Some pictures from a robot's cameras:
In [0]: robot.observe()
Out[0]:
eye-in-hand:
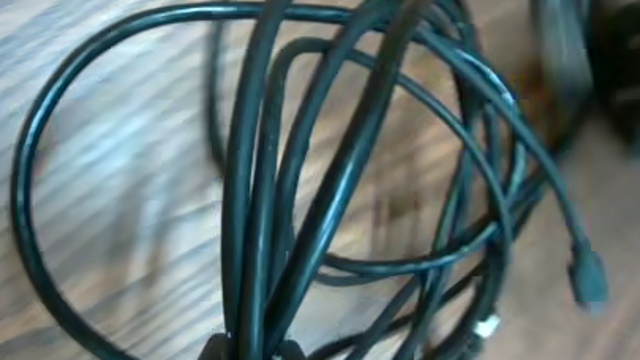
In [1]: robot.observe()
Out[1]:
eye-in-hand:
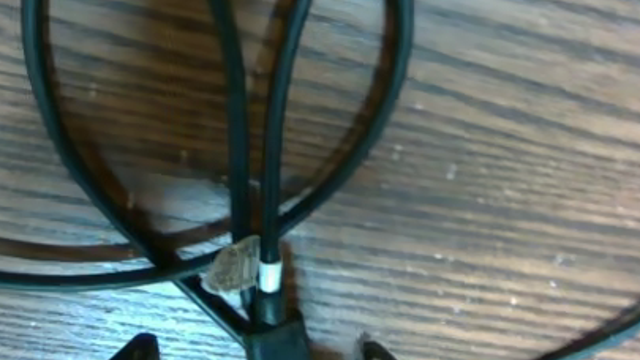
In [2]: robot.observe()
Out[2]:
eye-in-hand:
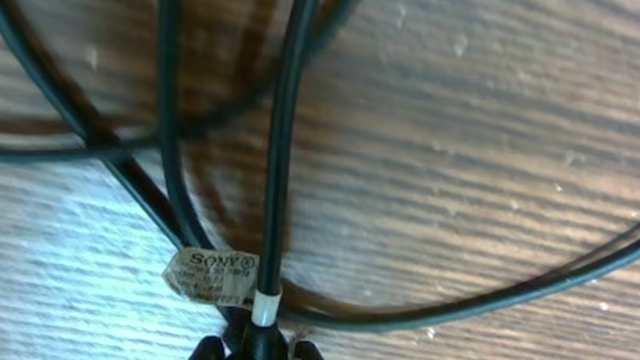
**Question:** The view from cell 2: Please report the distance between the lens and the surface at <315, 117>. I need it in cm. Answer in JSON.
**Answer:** {"answer_cm": 9.7}

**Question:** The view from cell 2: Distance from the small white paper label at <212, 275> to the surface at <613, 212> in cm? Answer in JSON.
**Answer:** {"answer_cm": 8.8}

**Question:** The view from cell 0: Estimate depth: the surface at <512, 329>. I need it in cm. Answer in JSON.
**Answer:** {"answer_cm": 24.7}

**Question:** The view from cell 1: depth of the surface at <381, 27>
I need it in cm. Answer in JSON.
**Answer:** {"answer_cm": 9.4}

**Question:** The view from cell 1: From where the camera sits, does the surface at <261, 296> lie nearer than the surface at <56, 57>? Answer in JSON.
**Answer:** {"answer": false}

